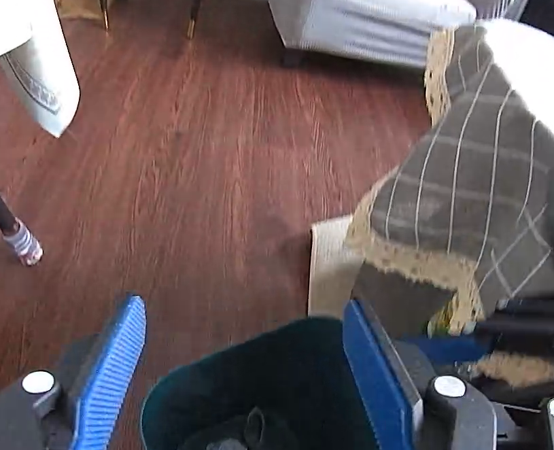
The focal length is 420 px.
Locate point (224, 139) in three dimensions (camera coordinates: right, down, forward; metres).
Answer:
(-0.121, -0.200, 0.954)

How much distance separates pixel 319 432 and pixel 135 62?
105.4cm

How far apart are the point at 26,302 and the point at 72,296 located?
8.2 cm

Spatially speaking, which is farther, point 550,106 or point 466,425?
point 550,106

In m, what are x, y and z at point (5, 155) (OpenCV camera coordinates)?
(-0.596, -0.147, 0.774)

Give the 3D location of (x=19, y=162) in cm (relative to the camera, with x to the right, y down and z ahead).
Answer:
(-55.3, -12.8, 77.1)

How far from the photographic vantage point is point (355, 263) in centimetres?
75.6

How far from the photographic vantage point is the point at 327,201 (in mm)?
894

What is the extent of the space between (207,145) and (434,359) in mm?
795

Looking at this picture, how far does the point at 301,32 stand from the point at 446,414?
115.1cm

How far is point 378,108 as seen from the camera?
1.181m

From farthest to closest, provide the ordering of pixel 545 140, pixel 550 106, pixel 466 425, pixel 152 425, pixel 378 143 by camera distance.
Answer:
pixel 378 143
pixel 152 425
pixel 550 106
pixel 545 140
pixel 466 425

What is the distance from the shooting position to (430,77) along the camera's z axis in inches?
16.41

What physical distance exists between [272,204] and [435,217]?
53.5cm

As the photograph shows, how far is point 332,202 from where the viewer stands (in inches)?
35.20

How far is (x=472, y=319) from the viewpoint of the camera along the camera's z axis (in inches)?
11.12

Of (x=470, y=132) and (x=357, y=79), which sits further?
(x=357, y=79)

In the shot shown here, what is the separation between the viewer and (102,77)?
1013 mm

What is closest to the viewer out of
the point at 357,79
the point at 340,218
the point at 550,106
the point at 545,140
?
the point at 545,140

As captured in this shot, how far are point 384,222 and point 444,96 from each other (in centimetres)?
14.2

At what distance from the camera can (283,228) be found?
822 millimetres

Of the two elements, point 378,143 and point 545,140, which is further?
point 378,143

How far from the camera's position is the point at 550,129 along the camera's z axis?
24.2 centimetres
